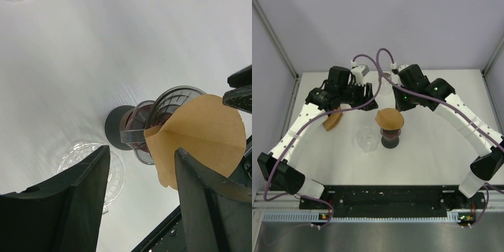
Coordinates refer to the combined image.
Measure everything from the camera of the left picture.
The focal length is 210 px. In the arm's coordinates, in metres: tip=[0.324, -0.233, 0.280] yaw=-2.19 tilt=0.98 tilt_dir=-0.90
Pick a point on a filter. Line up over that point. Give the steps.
Filter: at (205, 136)
Where the gripper would land: (90, 143)
Offset right in the picture ≈ 0.094 m
Offset up in the picture ≈ 0.012 m
Picture right, in the arm's axes = (cos(yaw), sin(yaw)) = (cos(-2.19), sin(-2.19)) = (-0.580, -0.814)
Picture up, in the arm's axes = (-sin(yaw), cos(yaw)) = (0.814, -0.580)
Move = offset right × picture right + offset up × picture up = 0.094 × (-0.580, -0.814) + 0.012 × (0.814, -0.580) = (-0.045, -0.083) m
Target = tip + move = (0.324, -0.233) + (-0.045, -0.083) = (0.279, -0.316) m
Distance to move = √((-0.045)² + (-0.083)²) = 0.094 m
Lined up already (within 0.02 m)? 0.094 ≥ 0.02, so no
